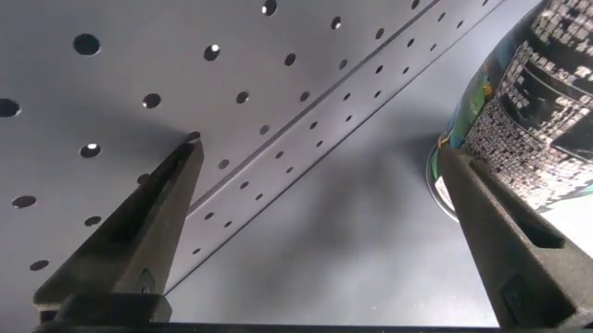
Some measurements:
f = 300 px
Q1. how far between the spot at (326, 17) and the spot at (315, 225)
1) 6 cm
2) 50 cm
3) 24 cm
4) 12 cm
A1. 4

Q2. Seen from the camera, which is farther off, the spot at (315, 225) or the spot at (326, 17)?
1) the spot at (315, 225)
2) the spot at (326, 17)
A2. 1

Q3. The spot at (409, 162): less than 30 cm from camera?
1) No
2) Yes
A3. 2

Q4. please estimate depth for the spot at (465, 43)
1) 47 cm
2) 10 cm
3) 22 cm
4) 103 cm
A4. 3

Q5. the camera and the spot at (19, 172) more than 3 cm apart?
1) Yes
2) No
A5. 1

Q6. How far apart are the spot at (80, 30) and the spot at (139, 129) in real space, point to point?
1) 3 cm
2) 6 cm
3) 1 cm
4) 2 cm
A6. 1

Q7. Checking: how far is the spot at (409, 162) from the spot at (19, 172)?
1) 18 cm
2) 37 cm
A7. 1

